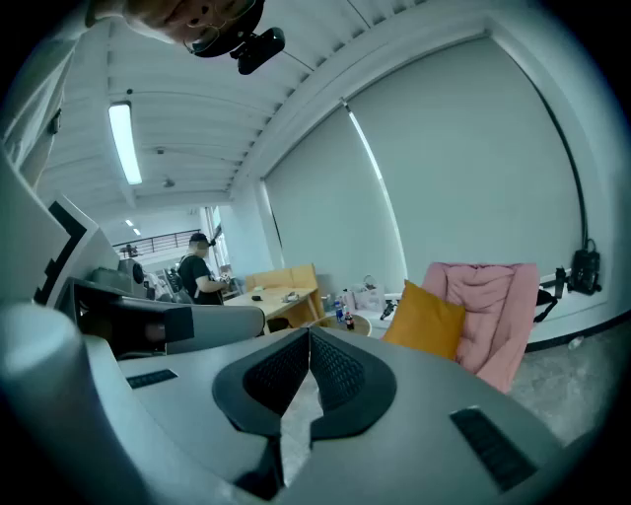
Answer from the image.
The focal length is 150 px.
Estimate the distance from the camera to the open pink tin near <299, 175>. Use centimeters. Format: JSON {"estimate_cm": null}
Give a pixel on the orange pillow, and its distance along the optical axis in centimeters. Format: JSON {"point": [426, 321], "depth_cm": 57.0}
